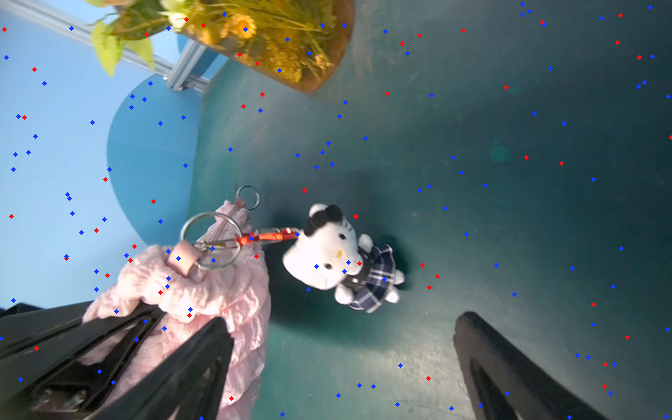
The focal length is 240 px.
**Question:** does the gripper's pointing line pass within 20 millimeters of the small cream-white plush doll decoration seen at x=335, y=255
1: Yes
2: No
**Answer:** 2

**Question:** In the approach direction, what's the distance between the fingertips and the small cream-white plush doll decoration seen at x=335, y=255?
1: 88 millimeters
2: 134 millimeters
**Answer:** 1

